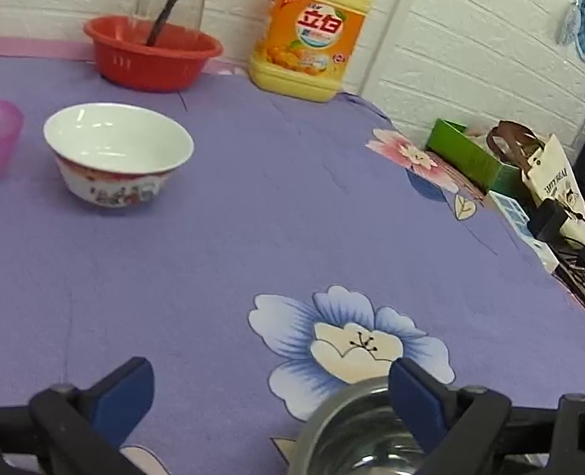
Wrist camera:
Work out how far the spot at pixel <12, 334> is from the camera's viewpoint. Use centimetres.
21.6 cm.
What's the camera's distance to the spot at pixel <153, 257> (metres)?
0.306 m.
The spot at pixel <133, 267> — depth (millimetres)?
290 mm.
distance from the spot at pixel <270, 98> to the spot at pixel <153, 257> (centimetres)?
40.8 cm.
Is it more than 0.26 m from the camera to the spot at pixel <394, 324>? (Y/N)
Y.
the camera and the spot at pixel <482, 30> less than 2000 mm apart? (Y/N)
Y.
